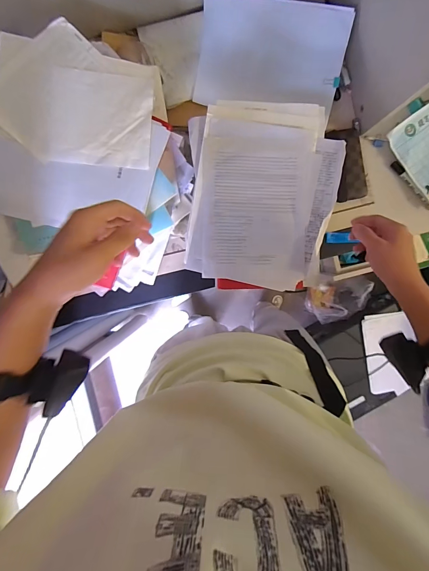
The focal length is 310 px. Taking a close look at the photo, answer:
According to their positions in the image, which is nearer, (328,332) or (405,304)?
(405,304)

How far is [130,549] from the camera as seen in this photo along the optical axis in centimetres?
23.4

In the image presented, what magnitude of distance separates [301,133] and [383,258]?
0.307m

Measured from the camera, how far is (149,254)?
0.670 metres

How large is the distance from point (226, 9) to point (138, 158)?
0.347 m

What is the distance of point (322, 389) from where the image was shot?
0.489 m

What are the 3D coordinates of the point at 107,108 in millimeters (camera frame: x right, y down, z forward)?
(-188, -317, 539)

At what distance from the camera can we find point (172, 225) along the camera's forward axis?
645 mm

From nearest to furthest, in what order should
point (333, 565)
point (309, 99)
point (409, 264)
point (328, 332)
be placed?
point (333, 565) < point (409, 264) < point (309, 99) < point (328, 332)

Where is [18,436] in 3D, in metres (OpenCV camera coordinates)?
(-0.203, 0.155, 0.366)

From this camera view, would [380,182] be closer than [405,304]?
No

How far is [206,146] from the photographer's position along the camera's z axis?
0.570m

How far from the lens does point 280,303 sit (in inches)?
54.65

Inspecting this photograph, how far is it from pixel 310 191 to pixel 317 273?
0.164 m

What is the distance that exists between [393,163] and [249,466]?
67.7 cm

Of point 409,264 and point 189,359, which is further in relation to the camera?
point 189,359

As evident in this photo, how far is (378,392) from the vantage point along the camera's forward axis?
4.006 ft

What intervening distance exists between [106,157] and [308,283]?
0.450m

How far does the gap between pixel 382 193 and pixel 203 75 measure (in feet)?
1.606

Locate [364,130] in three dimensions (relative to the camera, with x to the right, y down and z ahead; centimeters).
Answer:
(33.9, -35.3, 63.9)

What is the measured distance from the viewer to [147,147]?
1.815ft

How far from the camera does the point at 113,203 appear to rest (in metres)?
0.341

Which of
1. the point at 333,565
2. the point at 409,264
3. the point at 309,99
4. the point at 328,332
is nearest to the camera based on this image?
the point at 333,565
